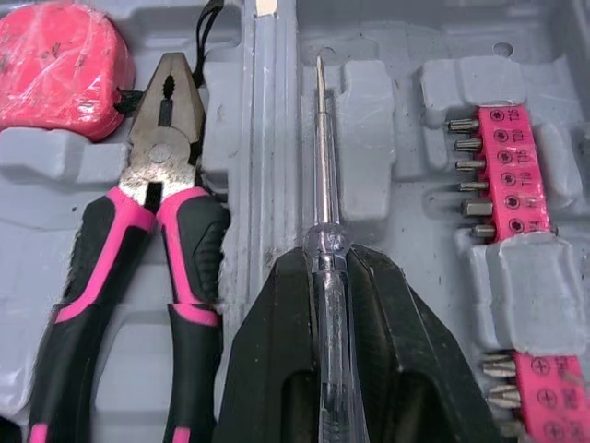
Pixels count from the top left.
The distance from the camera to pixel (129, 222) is 4 inches.
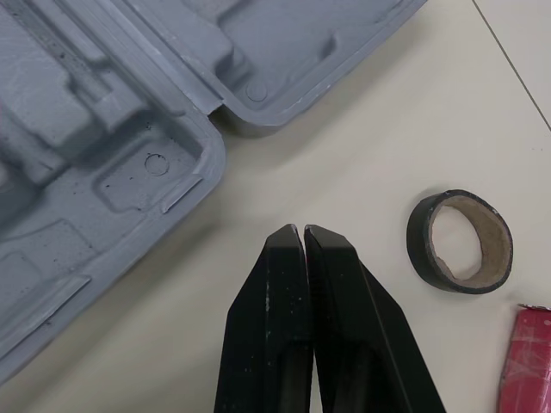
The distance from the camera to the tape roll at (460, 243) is 6 inches.
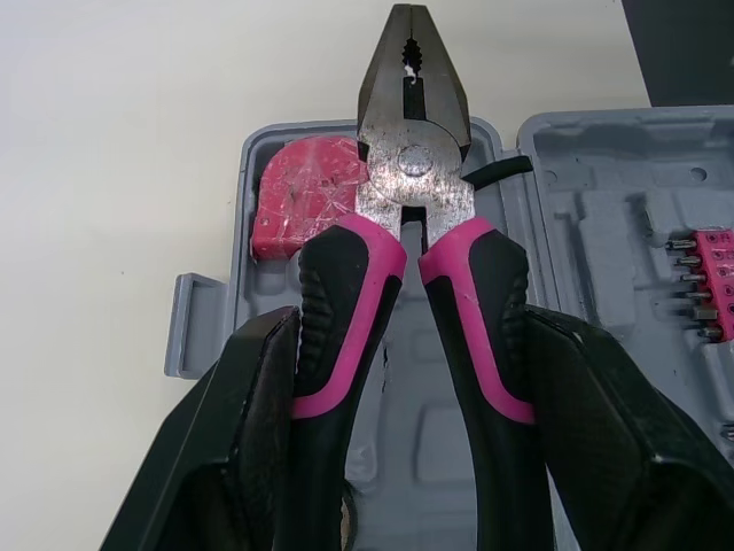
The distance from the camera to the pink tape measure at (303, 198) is 8 inches.
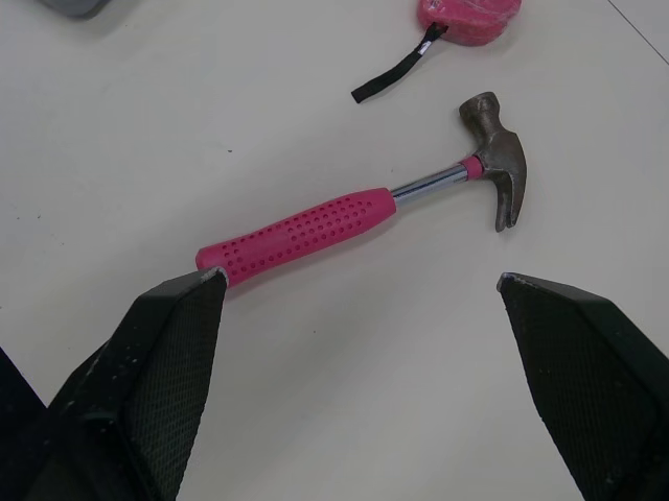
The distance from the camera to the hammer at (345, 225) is 8 inches.
